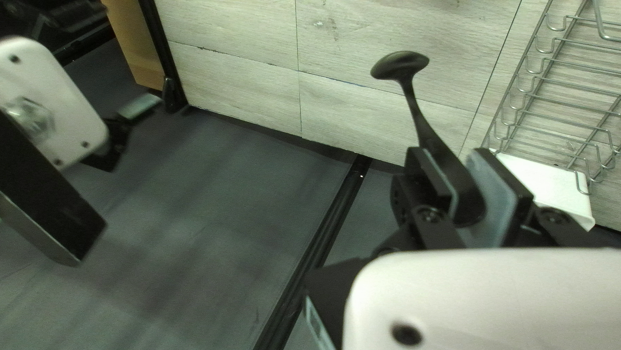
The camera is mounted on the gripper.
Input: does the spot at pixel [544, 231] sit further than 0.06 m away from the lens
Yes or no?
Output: yes
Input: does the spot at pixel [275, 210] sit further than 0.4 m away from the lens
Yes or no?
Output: yes
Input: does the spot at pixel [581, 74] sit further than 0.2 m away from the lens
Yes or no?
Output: yes
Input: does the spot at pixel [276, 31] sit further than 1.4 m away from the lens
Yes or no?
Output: no
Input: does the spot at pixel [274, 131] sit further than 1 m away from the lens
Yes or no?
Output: no
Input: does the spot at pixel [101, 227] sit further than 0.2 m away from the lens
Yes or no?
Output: yes
